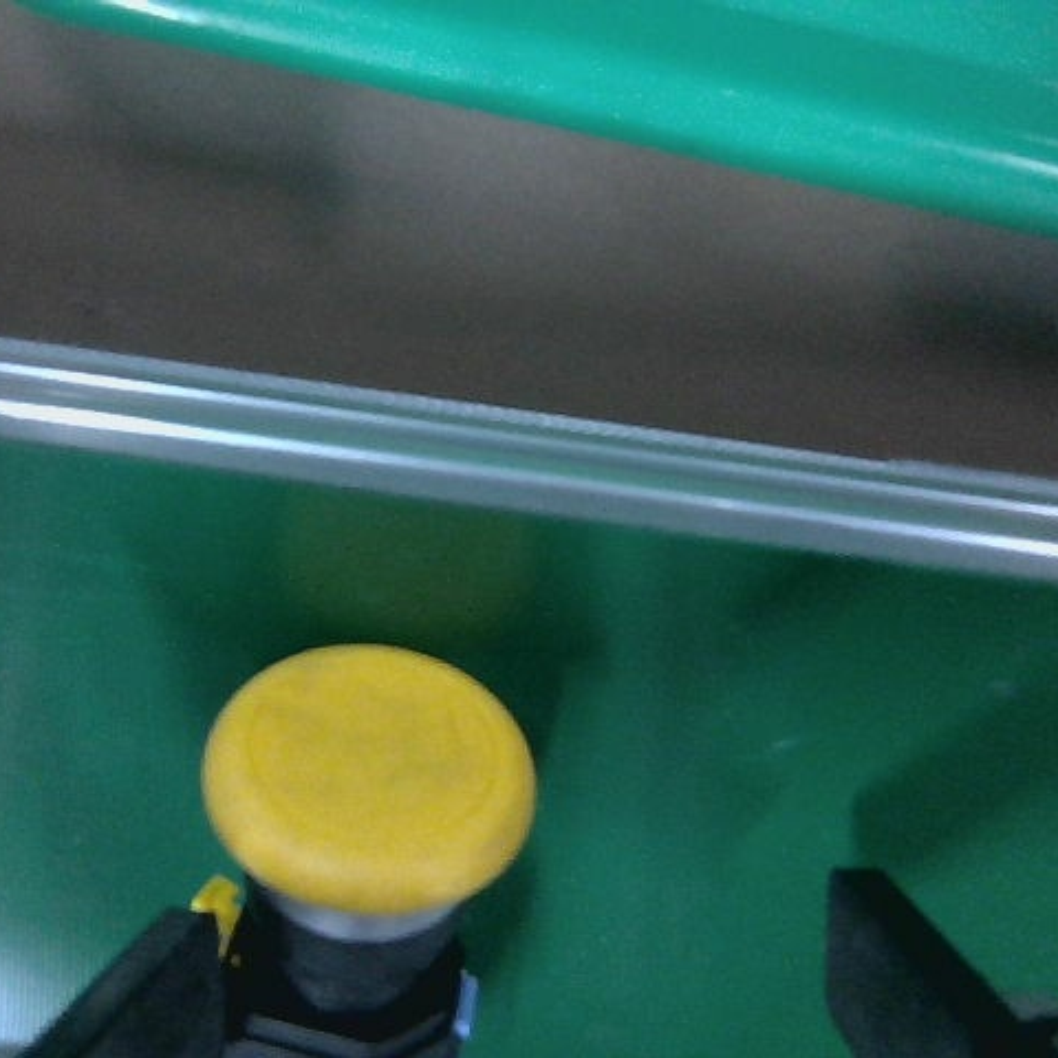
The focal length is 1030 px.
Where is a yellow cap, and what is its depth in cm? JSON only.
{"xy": [369, 776], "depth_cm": 14.6}
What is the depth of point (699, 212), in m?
0.174
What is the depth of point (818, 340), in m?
0.182
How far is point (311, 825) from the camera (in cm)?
14.1
